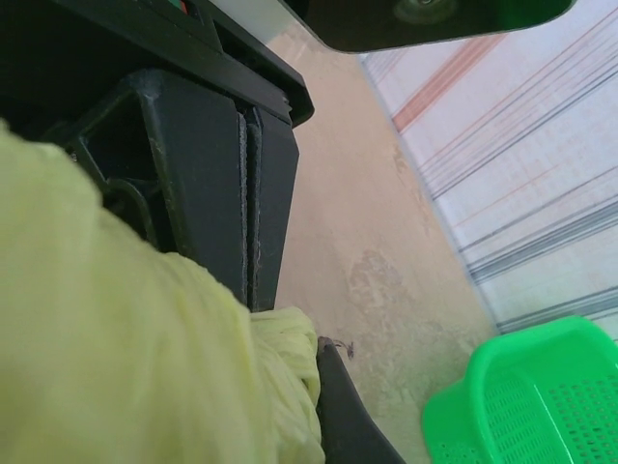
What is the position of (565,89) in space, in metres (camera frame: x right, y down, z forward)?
(0.294, -0.159, 0.429)

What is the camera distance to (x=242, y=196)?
0.077 m

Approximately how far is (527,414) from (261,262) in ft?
1.558

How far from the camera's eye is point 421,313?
42.6cm

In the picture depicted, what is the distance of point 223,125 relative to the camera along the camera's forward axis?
0.234 feet

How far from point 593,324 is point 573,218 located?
117mm

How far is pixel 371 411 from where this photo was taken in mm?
338

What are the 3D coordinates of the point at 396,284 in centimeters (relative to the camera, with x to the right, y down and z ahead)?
(10.1, 6.2, 42.8)

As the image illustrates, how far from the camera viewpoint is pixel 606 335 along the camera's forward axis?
403 mm

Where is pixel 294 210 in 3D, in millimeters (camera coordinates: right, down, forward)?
(-12, -21, 406)

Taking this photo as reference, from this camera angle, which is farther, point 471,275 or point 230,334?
point 471,275

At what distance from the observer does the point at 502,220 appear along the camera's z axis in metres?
0.498

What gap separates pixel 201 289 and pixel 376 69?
2.184 feet

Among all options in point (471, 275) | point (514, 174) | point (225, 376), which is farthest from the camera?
point (471, 275)

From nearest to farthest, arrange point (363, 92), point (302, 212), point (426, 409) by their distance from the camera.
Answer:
point (426, 409), point (302, 212), point (363, 92)

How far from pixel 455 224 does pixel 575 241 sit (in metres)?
0.154

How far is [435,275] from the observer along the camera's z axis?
0.469m

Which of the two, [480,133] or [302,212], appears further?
[480,133]

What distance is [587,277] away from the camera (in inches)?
16.76

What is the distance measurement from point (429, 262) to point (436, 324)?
0.264 feet

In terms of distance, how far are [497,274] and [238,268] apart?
0.515 meters

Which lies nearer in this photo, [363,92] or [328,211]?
[328,211]

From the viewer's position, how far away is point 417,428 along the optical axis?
35.2cm
